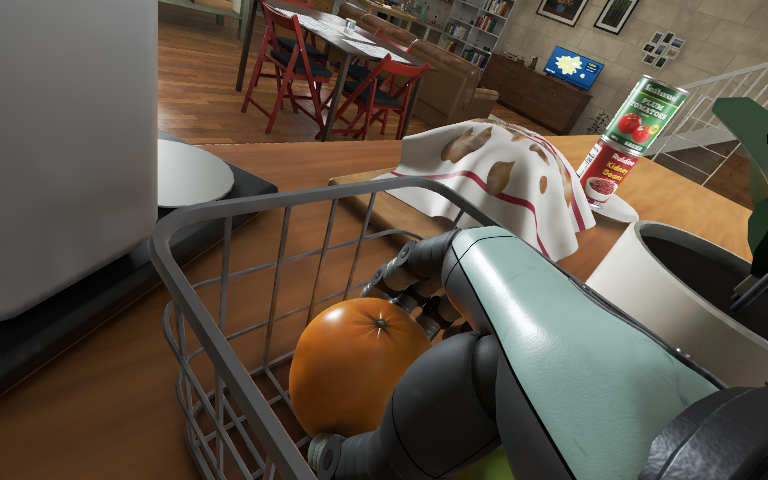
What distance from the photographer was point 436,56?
12.951ft

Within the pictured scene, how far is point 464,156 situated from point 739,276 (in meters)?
0.263

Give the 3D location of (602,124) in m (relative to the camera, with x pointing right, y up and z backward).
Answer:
(3.790, 2.003, -6.506)

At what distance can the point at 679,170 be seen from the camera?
592.6cm

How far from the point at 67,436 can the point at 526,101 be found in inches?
301.16

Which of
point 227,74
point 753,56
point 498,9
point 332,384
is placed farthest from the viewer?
point 498,9

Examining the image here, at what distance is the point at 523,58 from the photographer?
23.496 feet

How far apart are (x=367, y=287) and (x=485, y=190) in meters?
0.262

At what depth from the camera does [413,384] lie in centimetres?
10.1

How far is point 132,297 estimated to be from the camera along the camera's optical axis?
0.224 metres

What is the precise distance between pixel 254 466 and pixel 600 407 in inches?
6.93

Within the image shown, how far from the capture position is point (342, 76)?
2325mm

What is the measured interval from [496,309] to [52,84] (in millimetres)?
177

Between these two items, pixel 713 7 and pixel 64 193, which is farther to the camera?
pixel 713 7

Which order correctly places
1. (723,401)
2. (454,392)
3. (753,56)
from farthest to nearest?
(753,56), (454,392), (723,401)

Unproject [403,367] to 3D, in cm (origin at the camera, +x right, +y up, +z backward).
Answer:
(0.8, -5.5, -16.0)

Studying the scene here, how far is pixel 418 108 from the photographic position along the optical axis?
4.229 m

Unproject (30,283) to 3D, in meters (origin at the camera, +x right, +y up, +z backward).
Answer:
(-0.159, -0.020, -0.169)

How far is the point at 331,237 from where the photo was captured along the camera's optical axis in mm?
358

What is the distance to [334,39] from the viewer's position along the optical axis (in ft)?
7.664

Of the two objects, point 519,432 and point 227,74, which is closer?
point 519,432

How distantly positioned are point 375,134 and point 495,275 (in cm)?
348.3

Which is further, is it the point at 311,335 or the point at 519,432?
the point at 311,335
